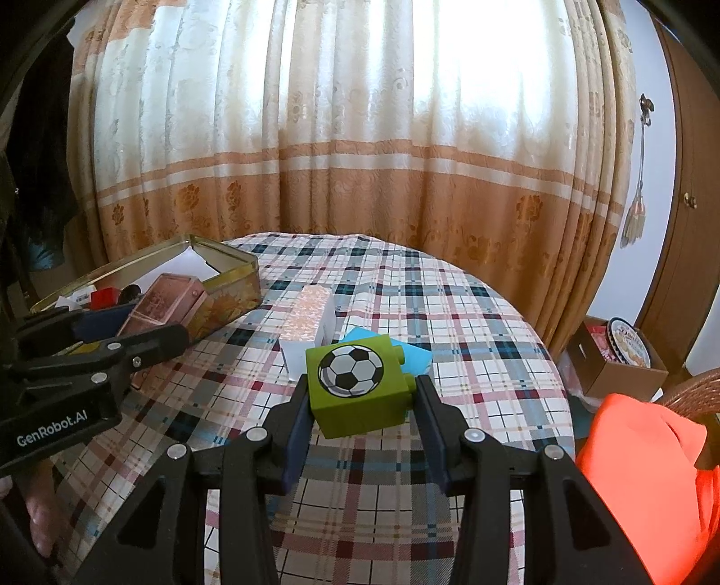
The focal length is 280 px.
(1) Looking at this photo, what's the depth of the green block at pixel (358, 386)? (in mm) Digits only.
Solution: 103
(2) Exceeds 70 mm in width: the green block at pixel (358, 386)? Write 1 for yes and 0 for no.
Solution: 0
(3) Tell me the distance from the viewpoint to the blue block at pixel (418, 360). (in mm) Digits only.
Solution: 179
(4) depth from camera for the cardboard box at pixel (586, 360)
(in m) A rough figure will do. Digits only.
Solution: 0.64
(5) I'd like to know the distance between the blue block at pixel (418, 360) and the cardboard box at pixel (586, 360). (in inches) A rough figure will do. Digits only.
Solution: 32
